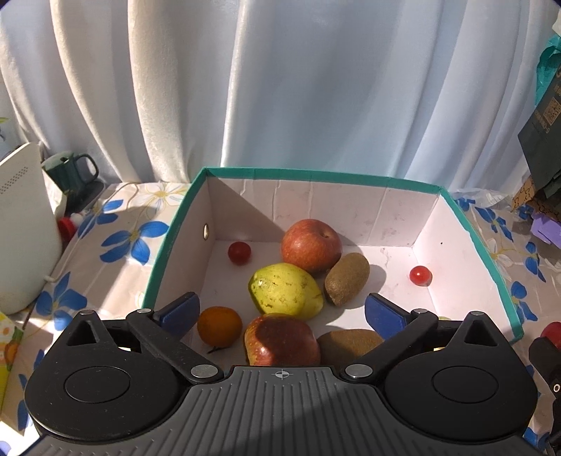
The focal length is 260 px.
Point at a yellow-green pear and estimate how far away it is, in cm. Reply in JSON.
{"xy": [285, 288], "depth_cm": 22.2}
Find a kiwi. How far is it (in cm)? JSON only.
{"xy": [350, 345], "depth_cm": 20.1}
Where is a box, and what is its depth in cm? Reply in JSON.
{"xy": [354, 179], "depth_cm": 27.5}
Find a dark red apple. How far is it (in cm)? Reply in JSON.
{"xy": [281, 340], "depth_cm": 17.2}
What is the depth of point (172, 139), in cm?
35.5
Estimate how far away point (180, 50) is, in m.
0.266
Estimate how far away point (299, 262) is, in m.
0.268
